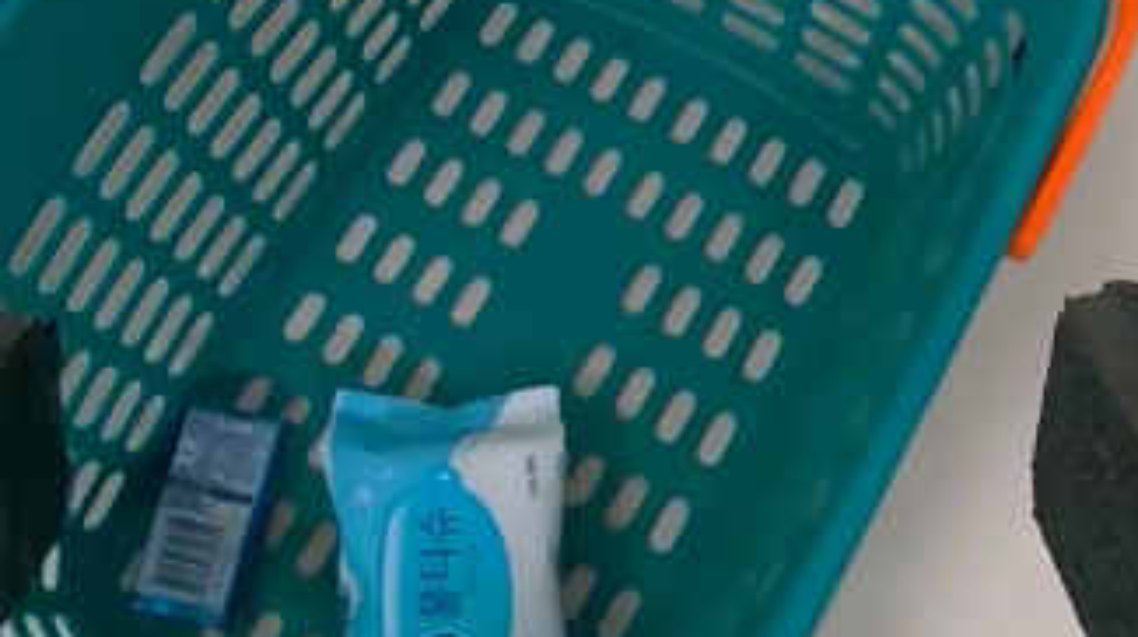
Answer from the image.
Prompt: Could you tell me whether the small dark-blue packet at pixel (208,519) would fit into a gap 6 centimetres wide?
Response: Yes

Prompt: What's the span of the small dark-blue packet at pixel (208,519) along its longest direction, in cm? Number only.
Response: 7.5

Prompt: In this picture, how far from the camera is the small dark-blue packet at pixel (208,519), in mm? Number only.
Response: 490

